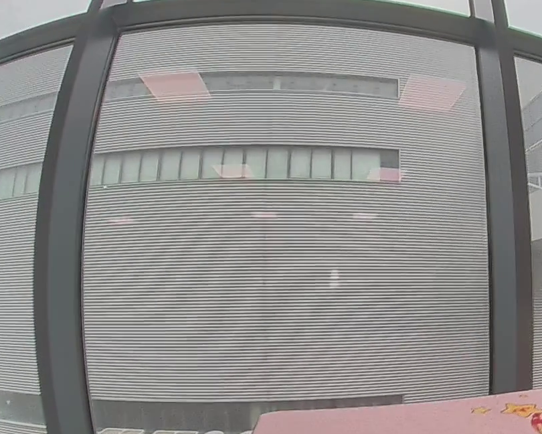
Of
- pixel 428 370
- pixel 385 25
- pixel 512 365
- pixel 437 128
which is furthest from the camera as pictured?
pixel 385 25

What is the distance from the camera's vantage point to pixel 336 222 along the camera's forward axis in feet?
3.70

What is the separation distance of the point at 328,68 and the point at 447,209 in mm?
660

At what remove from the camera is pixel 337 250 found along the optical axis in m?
1.11

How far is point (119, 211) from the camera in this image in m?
1.24

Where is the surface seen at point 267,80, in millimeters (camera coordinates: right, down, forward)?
(-28, -478, 1267)

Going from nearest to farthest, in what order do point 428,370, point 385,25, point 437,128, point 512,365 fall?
point 512,365 < point 428,370 < point 437,128 < point 385,25

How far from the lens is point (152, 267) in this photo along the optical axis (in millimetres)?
1184

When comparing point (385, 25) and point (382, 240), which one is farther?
point (385, 25)

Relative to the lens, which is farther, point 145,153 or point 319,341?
point 145,153

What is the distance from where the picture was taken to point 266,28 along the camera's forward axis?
1.32m

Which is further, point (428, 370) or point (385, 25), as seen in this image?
point (385, 25)

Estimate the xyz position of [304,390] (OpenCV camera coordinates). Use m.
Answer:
(0.080, 0.544, 1.030)

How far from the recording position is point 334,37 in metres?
1.28

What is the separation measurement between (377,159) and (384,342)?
612mm

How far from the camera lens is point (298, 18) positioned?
1289mm

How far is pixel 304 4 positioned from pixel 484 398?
1.42 meters

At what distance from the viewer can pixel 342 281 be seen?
3.557 feet

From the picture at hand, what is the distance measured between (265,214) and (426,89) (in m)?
0.73

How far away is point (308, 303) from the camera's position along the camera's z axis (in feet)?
3.56

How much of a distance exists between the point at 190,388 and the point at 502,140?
132.2cm

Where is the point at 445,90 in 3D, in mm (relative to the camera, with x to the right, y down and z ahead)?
(604, -498, 1183)

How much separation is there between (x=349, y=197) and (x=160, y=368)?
833 mm
